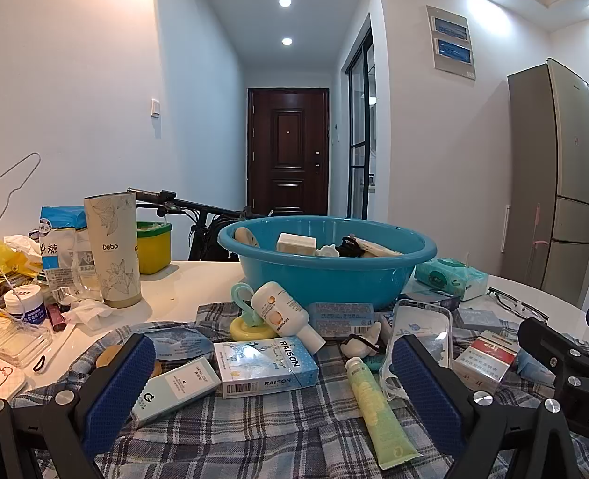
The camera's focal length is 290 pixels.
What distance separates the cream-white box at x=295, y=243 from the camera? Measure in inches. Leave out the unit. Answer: 16.7
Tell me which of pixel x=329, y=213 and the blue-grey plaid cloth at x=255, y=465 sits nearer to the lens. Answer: blue-grey plaid cloth at x=255, y=465
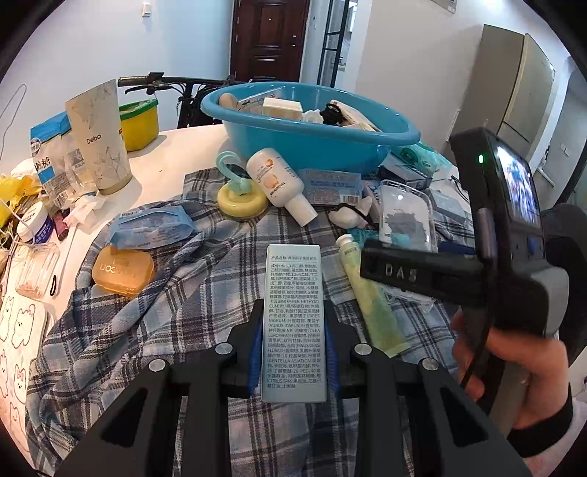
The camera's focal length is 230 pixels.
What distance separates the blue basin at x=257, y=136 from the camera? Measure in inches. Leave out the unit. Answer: 9.3
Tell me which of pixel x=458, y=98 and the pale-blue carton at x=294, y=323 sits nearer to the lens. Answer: pale-blue carton at x=294, y=323
